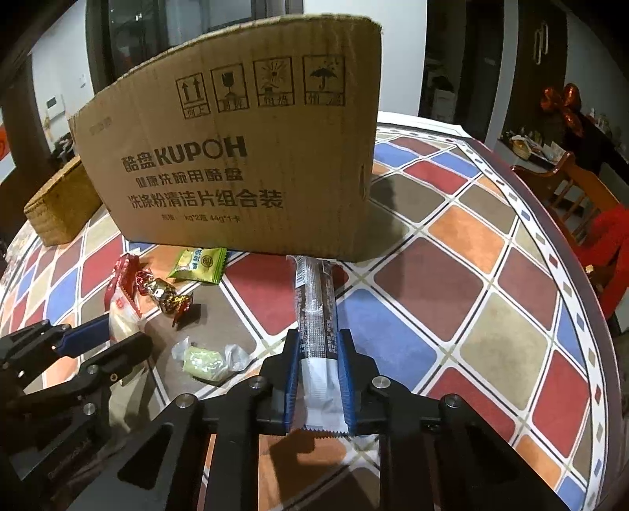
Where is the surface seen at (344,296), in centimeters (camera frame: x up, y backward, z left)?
(-1.7, -15.6, -1.7)

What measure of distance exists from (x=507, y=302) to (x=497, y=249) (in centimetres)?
6.0

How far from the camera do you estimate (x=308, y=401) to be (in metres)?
0.096

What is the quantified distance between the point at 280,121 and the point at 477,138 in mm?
3005

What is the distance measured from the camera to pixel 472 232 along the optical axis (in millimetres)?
194

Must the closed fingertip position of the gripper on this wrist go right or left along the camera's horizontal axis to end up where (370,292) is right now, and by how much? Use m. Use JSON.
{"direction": "right", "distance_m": 0.033}

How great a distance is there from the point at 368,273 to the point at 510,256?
145 mm

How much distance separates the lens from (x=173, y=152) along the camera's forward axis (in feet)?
0.367

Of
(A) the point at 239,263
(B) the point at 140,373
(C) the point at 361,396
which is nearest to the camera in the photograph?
(C) the point at 361,396

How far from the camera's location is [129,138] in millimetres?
102

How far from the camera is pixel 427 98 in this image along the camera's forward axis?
7.717 ft

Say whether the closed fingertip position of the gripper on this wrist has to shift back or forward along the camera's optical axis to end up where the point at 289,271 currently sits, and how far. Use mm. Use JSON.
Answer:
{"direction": "forward", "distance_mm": 41}

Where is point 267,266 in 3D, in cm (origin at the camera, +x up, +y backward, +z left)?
(0.3, -17.3, 3.6)

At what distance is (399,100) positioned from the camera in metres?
0.989

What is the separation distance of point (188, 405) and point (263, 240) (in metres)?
0.123

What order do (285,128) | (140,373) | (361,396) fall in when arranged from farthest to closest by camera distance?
(140,373)
(285,128)
(361,396)

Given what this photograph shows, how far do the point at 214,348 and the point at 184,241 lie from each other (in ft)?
0.328

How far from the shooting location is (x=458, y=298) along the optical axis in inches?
5.93

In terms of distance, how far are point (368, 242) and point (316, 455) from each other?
151mm

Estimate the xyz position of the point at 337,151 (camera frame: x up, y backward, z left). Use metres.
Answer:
(0.056, -0.104, -0.009)

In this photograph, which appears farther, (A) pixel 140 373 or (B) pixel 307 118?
(A) pixel 140 373

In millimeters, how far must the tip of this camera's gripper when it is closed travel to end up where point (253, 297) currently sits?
55

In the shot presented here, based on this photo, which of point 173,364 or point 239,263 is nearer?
point 173,364

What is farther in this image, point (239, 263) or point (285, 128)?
point (239, 263)

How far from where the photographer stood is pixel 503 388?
0.106 m

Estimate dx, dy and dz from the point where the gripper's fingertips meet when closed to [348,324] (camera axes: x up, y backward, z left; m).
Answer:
(0.004, -0.014, -0.017)

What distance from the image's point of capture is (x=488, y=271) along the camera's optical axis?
0.165 m
